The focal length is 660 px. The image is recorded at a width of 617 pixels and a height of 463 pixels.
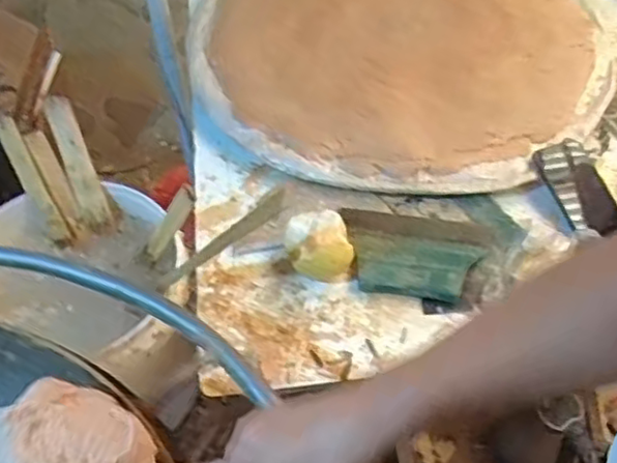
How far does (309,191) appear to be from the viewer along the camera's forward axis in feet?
2.93

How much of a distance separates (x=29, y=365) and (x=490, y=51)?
31.34 inches

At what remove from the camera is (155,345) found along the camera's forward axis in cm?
80.4

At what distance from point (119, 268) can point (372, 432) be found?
602 millimetres

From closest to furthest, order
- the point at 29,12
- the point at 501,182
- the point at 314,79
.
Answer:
the point at 501,182 < the point at 314,79 < the point at 29,12

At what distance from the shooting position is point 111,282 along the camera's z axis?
0.64m

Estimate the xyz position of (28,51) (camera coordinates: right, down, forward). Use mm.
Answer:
(-593, -384, 1428)

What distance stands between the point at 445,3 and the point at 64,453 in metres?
0.91

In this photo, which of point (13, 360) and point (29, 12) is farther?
point (29, 12)

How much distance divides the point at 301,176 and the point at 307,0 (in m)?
0.37

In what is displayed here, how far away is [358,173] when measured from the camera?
0.90 metres

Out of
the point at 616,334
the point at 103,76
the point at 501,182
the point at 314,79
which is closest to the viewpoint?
the point at 616,334

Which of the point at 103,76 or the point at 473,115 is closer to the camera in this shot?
the point at 473,115

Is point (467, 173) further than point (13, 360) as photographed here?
Yes

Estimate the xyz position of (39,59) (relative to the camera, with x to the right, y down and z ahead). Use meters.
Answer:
(-0.579, -0.373, 1.452)

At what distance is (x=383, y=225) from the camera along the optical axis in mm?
875

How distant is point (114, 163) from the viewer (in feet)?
6.26

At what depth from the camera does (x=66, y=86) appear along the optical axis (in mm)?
2125

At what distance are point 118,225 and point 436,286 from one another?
45.2 cm

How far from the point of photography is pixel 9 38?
1400 mm

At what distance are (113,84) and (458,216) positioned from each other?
1.57 meters

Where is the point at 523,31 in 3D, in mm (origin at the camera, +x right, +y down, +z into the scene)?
(340, -316, 1026)

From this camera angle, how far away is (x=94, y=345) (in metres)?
0.88
